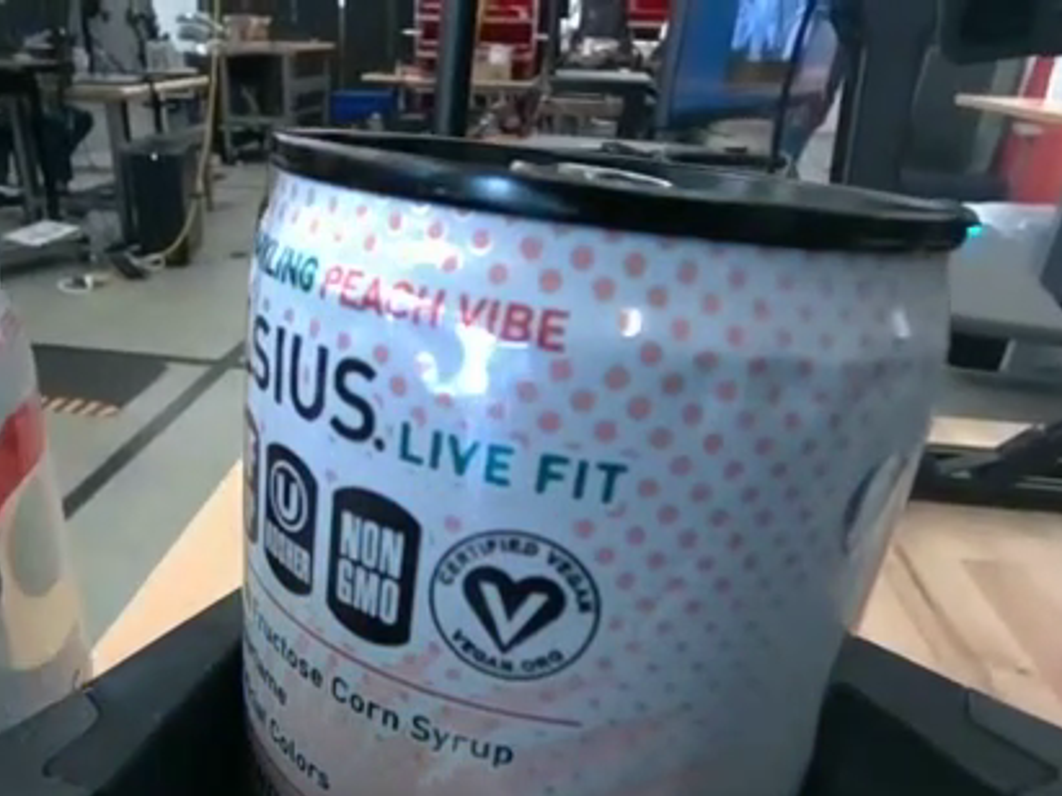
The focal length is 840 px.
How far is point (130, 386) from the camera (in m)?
2.999
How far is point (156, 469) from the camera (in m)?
2.476
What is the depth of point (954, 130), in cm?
361.7
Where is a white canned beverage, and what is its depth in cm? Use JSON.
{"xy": [569, 520], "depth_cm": 5.8}
